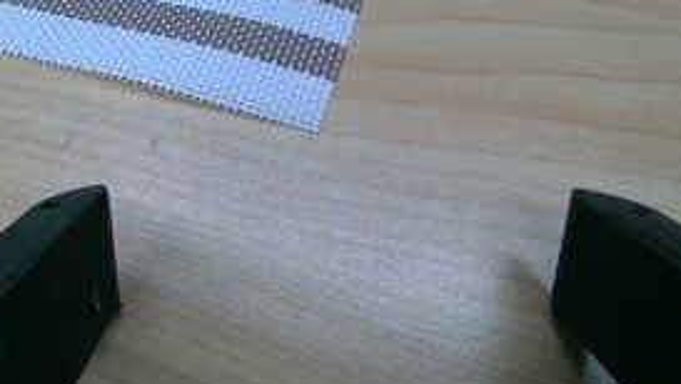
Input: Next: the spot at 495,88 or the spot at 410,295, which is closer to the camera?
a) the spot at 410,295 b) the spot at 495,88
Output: a) the spot at 410,295
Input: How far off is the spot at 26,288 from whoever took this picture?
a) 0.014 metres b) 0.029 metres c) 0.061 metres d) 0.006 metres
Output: c) 0.061 metres
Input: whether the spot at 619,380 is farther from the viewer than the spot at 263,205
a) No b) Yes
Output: a) No
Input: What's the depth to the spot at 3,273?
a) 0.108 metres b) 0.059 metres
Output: b) 0.059 metres
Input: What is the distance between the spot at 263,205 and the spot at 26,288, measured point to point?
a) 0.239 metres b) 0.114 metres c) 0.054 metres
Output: c) 0.054 metres
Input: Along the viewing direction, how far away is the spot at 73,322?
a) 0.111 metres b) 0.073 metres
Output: b) 0.073 metres
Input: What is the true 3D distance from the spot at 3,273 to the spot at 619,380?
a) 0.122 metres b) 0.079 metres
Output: b) 0.079 metres
